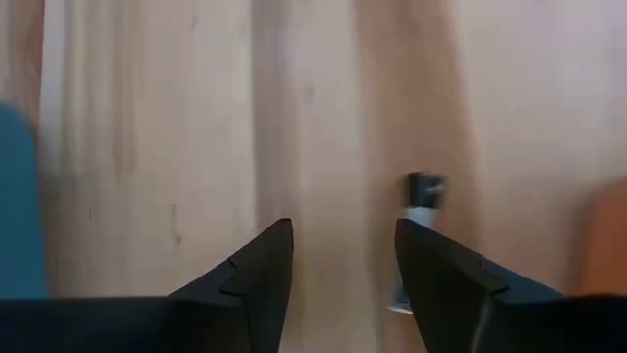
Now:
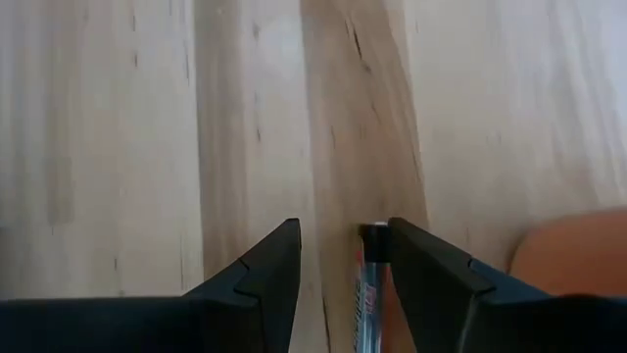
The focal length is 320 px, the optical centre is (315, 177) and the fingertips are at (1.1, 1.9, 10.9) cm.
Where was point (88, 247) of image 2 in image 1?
[149, 196]
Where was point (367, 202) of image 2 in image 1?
[416, 155]
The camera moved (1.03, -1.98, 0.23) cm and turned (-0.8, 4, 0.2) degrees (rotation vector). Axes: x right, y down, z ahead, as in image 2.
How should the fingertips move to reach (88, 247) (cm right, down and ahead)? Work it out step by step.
In image 1: (149, 196)
Lens distortion: small
Without the rotation = (149, 196) rotated by (0.8, -4, -0.2) degrees = (120, 193)
Shift in y = 193 - 247 = -54 px
Pixels from centre = 193 - 177 = 16 px
Depth = (focal length * move down - pixels from centre * move ahead) / shift = (320 * (-1.98) - 16 * 0.23) / (-54) = (-633.6 - 3.68) / (-54) = -637.28 / (-54) = 11.8 cm
Right of the camera = (x - centre x) * depth / focal length = (88 - 315) * 11.8 / 320 = -8.4 cm
Down from the camera = (y - centre y) * depth / focal length = (247 - 177) * 11.8 / 320 = 2.6 cm
From the fingertips = (right, down, depth) - fingertips = (-8.4, 2.6, 11.8) - (1.1, 1.9, 10.9) = (-9.5, 0.7, 0.9) cm
Between the fingers? no
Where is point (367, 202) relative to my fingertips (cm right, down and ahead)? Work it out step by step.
In image 1: (416, 155)
Lens distortion: small
Without the rotation = (416, 155) rotated by (0.8, -4, -0.2) degrees = (392, 151)
Shift in y = 151 - 202 = -51 px
Pixels from centre = 151 - 177 = -26 px
Depth = (focal length * move down - pixels from centre * move ahead) / shift = (320 * (-1.98) - (-26) * 0.23) / (-51) = (-633.6 - (-5.98)) / (-51) = -627.62 / (-51) = 12.3 cm
Right of the camera = (x - centre x) * depth / focal length = (367 - 315) * 12.3 / 320 = 2.0 cm
Down from the camera = (y - centre y) * depth / focal length = (202 - 177) * 12.3 / 320 = 1.0 cm
From the fingertips = (right, down, depth) - fingertips = (2.0, 1.0, 12.3) - (1.1, 1.9, 10.9) = (0.9, -0.9, 1.4) cm
Between the fingers? no
